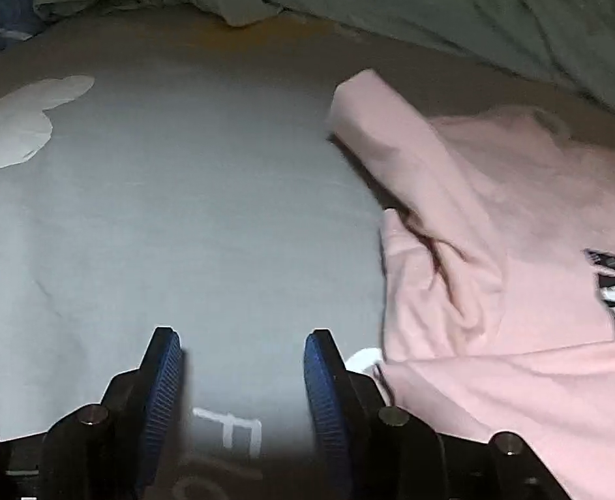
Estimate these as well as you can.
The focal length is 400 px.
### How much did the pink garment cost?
Can't tell from the photo.

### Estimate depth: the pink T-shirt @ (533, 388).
Depth: 13.1 centimeters.

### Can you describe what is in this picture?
A black gripper with two blue-lined fingers is above a grey sheet with white designs, with a crumpled pink garment on the right and green fabric at the top.

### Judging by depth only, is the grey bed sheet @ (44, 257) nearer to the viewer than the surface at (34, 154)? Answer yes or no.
yes

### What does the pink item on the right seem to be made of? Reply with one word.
Fabric

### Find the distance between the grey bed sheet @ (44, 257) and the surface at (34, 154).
9.1 centimeters or so.

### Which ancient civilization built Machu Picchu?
Machu Picchu was built by the Inca civilization in the 15th century.

